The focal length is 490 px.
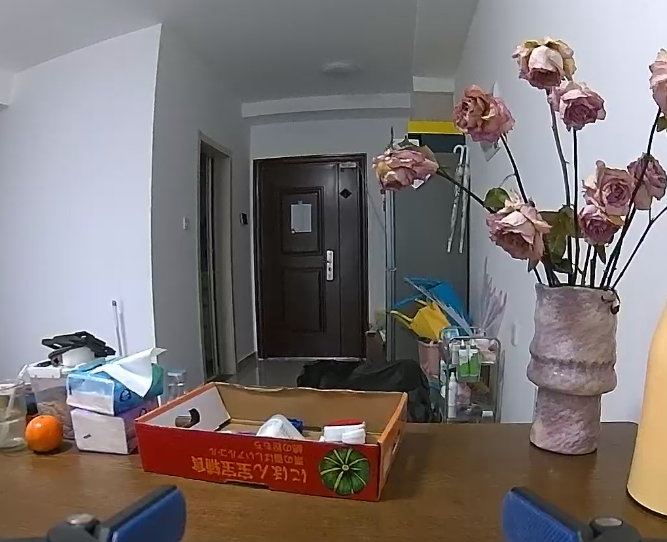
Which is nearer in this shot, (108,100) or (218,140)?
(108,100)

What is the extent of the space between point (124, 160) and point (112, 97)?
19.38 inches

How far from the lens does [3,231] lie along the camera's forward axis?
3.03 m

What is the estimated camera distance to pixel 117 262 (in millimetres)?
2952

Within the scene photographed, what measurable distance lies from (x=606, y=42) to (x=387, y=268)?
244.2 centimetres

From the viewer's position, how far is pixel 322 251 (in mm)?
5089

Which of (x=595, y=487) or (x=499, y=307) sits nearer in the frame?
(x=595, y=487)

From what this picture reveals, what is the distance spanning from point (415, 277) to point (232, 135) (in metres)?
2.46

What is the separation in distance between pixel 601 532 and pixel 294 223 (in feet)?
16.72

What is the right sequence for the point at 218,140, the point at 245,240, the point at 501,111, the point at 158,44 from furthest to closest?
the point at 245,240, the point at 218,140, the point at 158,44, the point at 501,111

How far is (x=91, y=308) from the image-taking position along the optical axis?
9.734 feet

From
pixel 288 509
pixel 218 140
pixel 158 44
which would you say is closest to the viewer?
pixel 288 509

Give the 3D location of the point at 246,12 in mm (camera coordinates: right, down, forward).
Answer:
(-581, -1792, 2950)

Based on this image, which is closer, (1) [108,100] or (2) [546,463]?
(2) [546,463]

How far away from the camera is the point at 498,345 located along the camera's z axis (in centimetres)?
214.3

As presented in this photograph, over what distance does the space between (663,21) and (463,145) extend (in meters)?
2.57

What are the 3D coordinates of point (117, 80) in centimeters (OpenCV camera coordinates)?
(-144.9, -137.1, 294.3)

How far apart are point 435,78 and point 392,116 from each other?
1153mm

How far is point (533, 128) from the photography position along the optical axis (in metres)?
1.67

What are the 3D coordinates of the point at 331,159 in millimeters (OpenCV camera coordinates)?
(-24, -1180, 5046)

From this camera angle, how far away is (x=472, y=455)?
63.2cm

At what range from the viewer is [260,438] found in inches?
20.98

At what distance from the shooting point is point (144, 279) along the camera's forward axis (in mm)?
2947
